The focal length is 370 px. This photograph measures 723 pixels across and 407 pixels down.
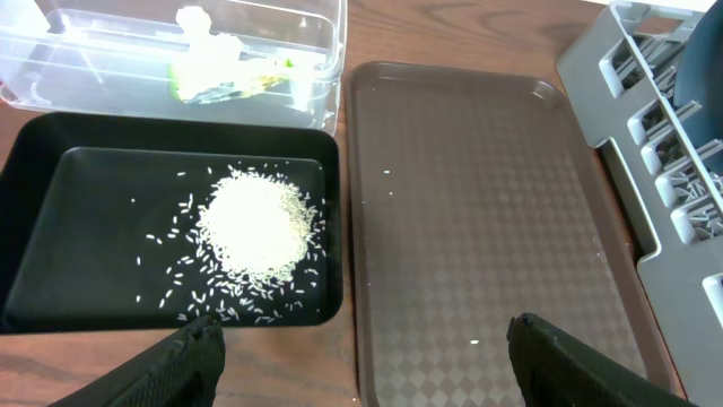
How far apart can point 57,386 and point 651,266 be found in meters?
0.547

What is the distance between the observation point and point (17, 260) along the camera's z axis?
0.291 metres

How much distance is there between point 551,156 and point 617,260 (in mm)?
139

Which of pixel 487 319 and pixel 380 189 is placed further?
pixel 380 189

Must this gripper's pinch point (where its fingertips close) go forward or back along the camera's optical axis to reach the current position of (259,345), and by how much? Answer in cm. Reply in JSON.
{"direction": "forward", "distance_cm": 20.8}

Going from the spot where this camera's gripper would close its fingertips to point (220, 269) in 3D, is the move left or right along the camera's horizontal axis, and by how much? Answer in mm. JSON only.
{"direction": "left", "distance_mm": 125}

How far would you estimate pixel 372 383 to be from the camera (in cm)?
30.4

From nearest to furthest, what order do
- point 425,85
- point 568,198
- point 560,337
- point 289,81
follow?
point 560,337 < point 289,81 < point 568,198 < point 425,85

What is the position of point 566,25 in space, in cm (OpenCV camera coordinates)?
(32.4, -28.6, 58.2)

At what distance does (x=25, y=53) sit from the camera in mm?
308

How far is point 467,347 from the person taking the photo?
331 mm

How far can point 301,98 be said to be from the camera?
14.25 inches

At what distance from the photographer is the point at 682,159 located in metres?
0.365

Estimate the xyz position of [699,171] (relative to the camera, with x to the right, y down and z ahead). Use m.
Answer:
(0.321, -0.032, 0.348)

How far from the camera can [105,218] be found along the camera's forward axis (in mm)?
321

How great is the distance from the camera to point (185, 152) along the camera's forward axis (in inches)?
14.28

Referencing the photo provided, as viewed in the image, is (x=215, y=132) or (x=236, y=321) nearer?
(x=236, y=321)

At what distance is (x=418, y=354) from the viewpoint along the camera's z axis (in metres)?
0.321

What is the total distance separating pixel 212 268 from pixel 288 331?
0.282 ft

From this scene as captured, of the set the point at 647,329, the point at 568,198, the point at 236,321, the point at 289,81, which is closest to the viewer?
the point at 236,321

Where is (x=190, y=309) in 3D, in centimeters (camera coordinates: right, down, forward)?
(-14.5, 8.7, 30.3)

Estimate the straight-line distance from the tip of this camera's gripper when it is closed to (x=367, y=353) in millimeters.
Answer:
238

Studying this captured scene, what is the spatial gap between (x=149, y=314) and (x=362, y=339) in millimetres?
176

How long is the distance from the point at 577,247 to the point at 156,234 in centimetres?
42.6

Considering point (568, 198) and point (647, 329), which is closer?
point (647, 329)

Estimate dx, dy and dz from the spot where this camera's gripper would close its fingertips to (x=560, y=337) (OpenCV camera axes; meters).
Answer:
(0.041, -0.006, -0.021)
